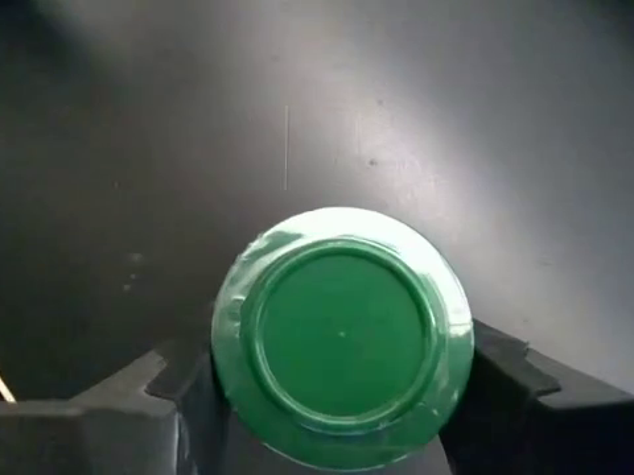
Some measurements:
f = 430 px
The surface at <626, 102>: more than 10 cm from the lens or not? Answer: Yes.
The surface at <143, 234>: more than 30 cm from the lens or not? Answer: No.
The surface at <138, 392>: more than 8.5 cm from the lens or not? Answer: No.
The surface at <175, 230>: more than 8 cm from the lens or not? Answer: Yes.
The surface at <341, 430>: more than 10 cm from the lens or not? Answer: No.
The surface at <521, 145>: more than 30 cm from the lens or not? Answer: No.
